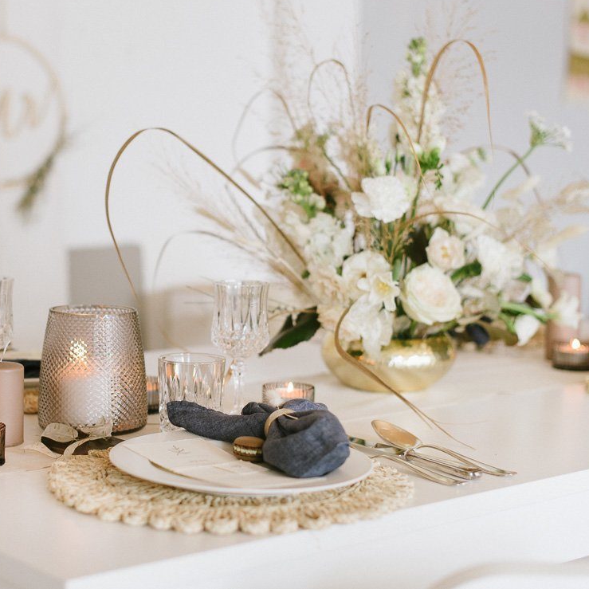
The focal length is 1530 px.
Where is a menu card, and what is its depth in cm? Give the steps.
Position in the image: (214, 465)
Opposite edges: (127, 444), (323, 478)
Span in the image = sqrt((323 - 127)^2 + (478 - 444)^2) = 199 px
Real span: about 20.4 cm
Distance = focal length * real span / span in the image = 1530 * 20.4 / 199 = 156.8 cm
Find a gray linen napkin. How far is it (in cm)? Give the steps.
Position in the image: (284, 439)
Opposite edges: (166, 408), (347, 449)
Span in the image = sqrt((347 - 166)^2 + (449 - 408)^2) = 186 px
Real span: about 18.6 cm
Distance = focal length * real span / span in the image = 1530 * 18.6 / 186 = 153.0 cm
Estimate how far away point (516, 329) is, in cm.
215.9
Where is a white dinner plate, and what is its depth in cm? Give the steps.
Position in the image: (178, 481)
Opposite edges: (109, 458), (363, 477)
Span in the image = sqrt((363 - 109)^2 + (477 - 458)^2) = 255 px
Real span: about 25.4 cm
Distance = focal length * real span / span in the image = 1530 * 25.4 / 255 = 152.4 cm
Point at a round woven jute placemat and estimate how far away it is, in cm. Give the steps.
Position in the image: (219, 511)
Opposite edges: (50, 491), (402, 505)
Span in the image = sqrt((402 - 50)^2 + (505 - 491)^2) = 352 px
Real span: about 34.3 cm
Distance = focal length * real span / span in the image = 1530 * 34.3 / 352 = 149.1 cm
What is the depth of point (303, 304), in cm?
215.4
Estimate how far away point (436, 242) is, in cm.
202.3
